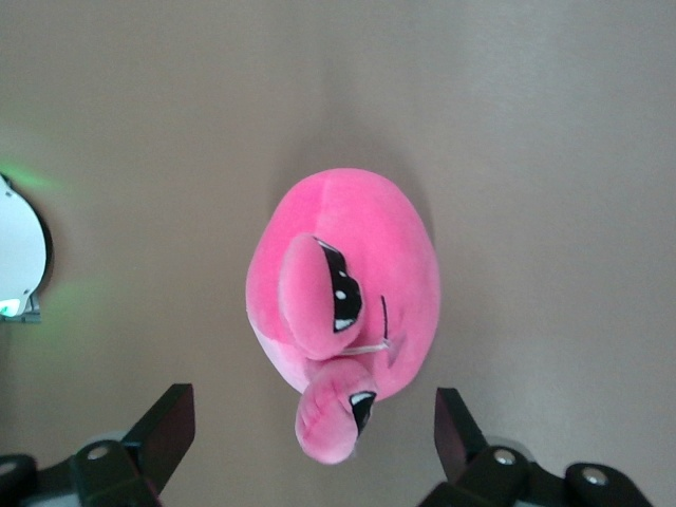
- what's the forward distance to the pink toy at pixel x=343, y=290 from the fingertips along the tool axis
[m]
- Roughly 0.035 metres.
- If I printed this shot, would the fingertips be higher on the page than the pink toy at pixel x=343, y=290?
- No.
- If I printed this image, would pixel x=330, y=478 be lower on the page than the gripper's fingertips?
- Yes.
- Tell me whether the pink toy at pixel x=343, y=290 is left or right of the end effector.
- Right.
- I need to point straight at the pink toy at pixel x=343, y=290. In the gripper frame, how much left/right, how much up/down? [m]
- Right: 0.012 metres and up: 0.044 metres.
